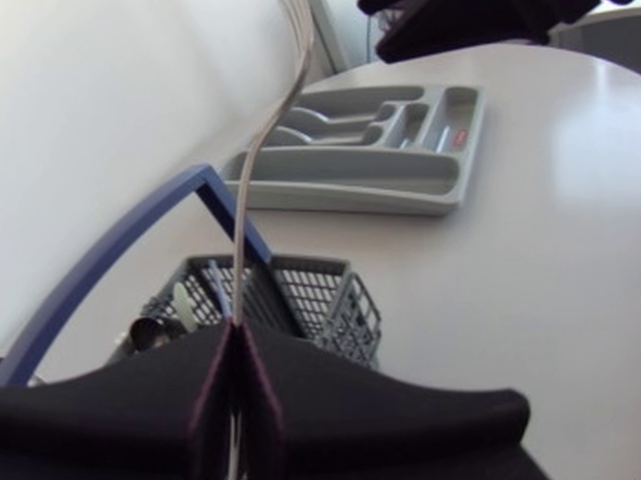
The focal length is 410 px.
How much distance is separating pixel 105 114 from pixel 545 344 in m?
0.783

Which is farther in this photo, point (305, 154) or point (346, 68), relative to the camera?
point (346, 68)

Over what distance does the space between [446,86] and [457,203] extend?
10.97 inches

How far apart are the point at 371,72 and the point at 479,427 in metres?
0.909

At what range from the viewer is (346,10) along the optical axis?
4.610 feet

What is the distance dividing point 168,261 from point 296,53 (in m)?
0.882

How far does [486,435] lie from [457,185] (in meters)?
0.411

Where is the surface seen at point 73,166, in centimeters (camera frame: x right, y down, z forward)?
(-44.3, -13.2, 64.6)

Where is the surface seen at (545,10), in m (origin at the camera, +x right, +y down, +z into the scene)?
(0.101, -0.093, 0.138)

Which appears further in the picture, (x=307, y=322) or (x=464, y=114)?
(x=464, y=114)

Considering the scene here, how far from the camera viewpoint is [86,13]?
0.619m

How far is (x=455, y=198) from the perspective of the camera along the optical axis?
1.358 ft

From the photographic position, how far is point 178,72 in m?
0.826

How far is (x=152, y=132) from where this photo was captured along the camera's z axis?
2.576ft

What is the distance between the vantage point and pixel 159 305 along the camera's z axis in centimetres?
30.0

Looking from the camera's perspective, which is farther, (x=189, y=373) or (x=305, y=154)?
(x=305, y=154)

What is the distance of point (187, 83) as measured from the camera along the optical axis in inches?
33.42

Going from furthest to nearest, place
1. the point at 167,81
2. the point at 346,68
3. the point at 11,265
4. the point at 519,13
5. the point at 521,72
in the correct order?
the point at 346,68 > the point at 167,81 > the point at 521,72 > the point at 11,265 > the point at 519,13

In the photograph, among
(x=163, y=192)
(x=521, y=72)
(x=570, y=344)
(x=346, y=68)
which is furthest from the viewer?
(x=346, y=68)

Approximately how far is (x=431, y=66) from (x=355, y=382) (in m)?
0.842

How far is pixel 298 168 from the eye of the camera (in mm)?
591

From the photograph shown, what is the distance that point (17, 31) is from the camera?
1.668 ft

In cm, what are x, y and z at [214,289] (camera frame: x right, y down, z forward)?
(-8.6, 4.1, 32.9)
